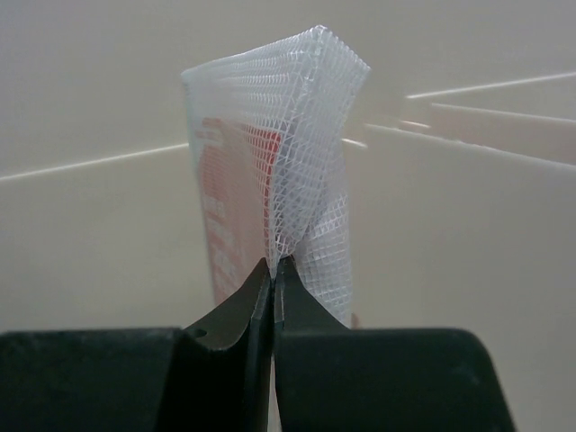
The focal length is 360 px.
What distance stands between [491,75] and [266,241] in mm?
718

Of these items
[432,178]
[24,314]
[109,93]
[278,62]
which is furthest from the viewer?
[24,314]

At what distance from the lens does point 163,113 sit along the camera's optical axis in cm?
51.9

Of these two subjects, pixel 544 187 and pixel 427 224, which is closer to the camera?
pixel 544 187

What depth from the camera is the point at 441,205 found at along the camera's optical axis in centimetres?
42.2

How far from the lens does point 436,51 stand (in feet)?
2.023

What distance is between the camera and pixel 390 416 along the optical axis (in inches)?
1.15

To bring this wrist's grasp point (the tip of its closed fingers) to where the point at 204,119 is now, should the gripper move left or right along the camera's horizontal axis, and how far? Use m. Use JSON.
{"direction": "left", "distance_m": 0.044}

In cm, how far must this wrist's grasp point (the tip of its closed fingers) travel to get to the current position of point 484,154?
30.3

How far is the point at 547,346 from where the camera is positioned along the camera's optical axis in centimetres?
33.1

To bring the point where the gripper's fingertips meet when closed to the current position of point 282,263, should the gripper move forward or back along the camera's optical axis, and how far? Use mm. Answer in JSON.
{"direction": "back", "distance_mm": 18}

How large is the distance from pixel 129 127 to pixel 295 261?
1.530ft

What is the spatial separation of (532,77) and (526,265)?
0.546m

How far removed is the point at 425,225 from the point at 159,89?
0.412 m

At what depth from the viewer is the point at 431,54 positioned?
0.616m

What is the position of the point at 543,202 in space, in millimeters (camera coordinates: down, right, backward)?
(-14, 223, -310)

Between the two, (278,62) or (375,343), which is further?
(278,62)

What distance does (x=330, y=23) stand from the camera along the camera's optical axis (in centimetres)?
54.9

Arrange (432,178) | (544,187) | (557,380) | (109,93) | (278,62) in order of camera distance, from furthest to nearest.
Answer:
(109,93) → (432,178) → (557,380) → (544,187) → (278,62)

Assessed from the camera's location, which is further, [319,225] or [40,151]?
[40,151]

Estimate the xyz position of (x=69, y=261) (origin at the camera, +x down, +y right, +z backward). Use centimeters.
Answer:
(6.6, -33.7, -54.0)

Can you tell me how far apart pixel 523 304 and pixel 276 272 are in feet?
1.078

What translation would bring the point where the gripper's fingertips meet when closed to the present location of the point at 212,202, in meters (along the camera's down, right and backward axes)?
(-0.029, -0.042, -0.068)

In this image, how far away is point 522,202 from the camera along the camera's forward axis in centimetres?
32.9

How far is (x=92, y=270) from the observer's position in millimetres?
555

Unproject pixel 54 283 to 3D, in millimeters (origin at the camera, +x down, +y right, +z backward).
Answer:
(101, -364, -545)

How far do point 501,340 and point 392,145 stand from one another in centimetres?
27.1
